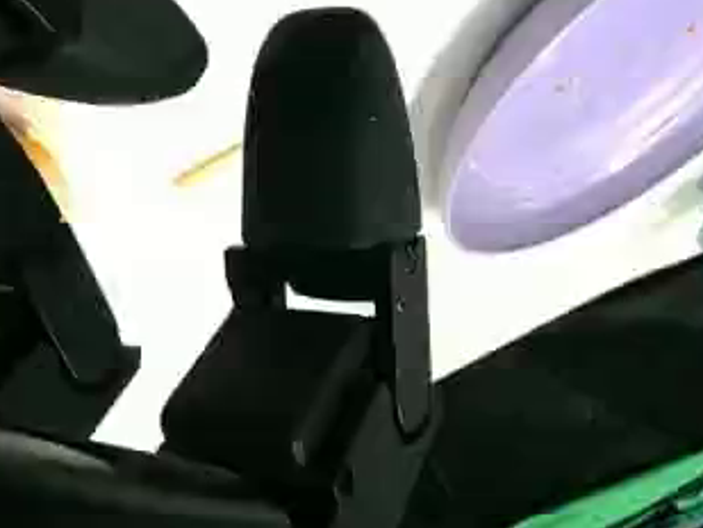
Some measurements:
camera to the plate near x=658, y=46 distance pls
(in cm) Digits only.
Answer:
39.2
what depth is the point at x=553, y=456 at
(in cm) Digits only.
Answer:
97.2
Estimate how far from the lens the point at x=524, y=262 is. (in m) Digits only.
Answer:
0.531
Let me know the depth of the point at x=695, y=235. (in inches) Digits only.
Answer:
26.3
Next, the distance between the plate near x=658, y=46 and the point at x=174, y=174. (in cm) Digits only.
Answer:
22.4
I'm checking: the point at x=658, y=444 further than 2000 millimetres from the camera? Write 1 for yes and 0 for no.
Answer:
0
